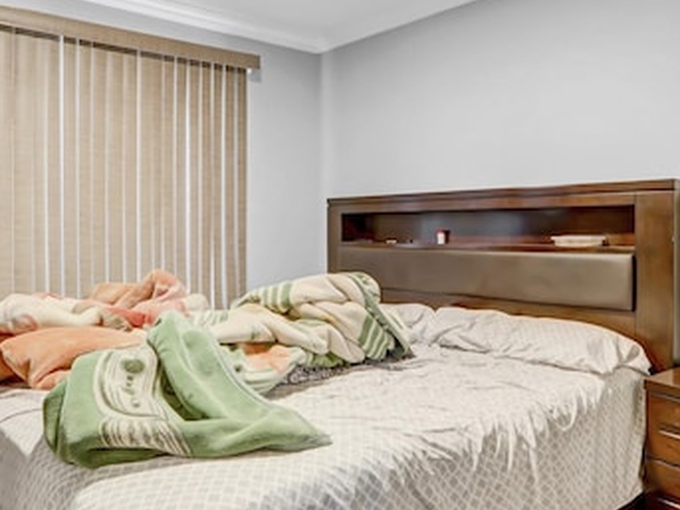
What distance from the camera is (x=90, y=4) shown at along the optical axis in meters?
3.36

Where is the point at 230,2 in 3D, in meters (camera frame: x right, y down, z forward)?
(-0.63, -1.47, 3.58)

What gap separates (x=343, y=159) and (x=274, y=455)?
305 centimetres

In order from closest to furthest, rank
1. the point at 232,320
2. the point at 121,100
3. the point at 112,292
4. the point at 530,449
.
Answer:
the point at 530,449, the point at 232,320, the point at 112,292, the point at 121,100

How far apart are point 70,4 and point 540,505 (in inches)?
127

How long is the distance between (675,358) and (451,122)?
1729mm

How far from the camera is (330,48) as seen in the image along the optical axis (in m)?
4.32

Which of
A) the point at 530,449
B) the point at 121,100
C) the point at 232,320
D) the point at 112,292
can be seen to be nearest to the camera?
the point at 530,449

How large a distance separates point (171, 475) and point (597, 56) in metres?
2.60

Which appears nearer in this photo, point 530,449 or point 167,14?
point 530,449

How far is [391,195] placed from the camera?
12.4ft

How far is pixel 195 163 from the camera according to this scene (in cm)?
375

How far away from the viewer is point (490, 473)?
1726 mm

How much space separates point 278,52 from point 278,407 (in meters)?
3.14

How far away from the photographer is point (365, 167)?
4121mm

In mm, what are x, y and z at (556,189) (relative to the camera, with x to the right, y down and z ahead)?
(1010, -310, 2895)

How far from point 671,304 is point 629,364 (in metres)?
0.31

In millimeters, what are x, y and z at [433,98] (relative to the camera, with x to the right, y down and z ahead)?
(554, -933, 3659)

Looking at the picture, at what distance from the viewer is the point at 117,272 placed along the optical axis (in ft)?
11.4

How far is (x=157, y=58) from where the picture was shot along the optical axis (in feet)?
11.7

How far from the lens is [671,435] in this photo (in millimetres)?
2279

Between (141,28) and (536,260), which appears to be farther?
(141,28)

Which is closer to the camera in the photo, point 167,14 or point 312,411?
point 312,411
